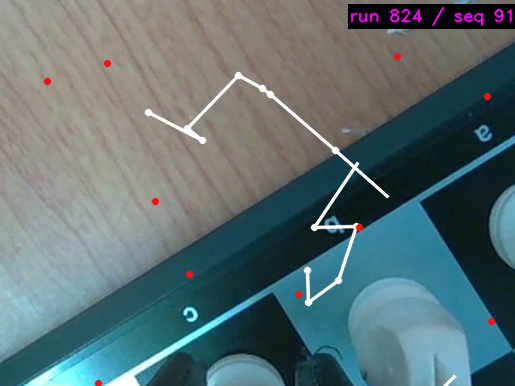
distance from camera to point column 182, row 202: 13.2 cm
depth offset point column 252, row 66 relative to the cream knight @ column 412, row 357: 5.2 cm
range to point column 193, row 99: 13.1 cm
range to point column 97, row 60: 13.2 cm
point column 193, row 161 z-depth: 13.2 cm
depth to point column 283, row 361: 11.5 cm
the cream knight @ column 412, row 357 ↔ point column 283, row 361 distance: 4.2 cm
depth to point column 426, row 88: 12.7 cm
